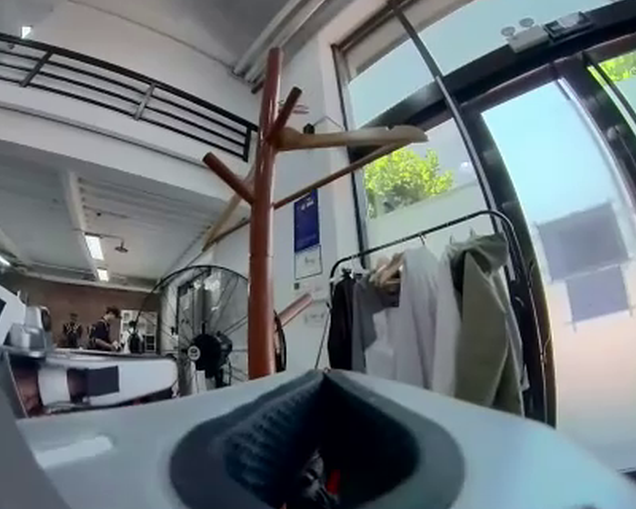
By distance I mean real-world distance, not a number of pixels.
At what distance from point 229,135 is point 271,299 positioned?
2888 millimetres

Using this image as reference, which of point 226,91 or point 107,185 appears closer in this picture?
point 107,185

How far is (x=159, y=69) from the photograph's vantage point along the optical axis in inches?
83.09

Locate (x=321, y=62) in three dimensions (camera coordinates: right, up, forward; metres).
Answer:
(0.025, 2.011, 2.134)

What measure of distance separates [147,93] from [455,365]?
327.0 cm

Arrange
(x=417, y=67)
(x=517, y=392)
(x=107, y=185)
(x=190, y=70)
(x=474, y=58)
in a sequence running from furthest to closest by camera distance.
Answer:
(x=190, y=70)
(x=107, y=185)
(x=417, y=67)
(x=474, y=58)
(x=517, y=392)

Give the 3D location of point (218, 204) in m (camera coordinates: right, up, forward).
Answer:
(-0.957, 0.479, 2.209)

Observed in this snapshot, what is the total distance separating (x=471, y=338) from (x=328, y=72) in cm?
266.7

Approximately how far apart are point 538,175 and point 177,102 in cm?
324.7

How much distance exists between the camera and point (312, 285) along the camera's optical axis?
5.322 feet

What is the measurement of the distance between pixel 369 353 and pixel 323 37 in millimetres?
3332

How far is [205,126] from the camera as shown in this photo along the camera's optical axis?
2.40m

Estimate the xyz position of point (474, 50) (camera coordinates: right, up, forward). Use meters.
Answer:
(1.115, 1.484, 1.222)

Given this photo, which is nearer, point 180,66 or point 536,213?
point 536,213

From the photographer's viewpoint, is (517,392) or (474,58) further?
(474,58)

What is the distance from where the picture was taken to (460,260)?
76.4cm

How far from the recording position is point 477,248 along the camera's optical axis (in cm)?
72.7

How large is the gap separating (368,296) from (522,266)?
654 millimetres

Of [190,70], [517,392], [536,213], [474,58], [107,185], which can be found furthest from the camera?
[190,70]

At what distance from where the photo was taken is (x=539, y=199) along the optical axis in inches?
36.91

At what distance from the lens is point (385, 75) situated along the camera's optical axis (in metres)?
1.88

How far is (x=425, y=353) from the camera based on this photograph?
0.77m

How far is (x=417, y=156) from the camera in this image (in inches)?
61.68
